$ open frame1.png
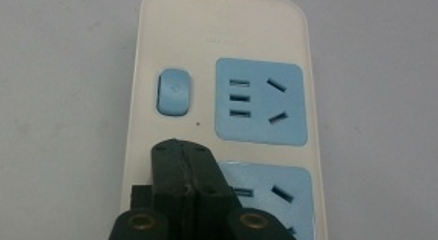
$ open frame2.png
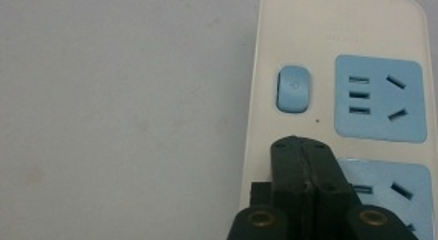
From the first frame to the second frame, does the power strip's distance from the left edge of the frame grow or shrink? grow
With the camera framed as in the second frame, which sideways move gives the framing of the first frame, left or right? right
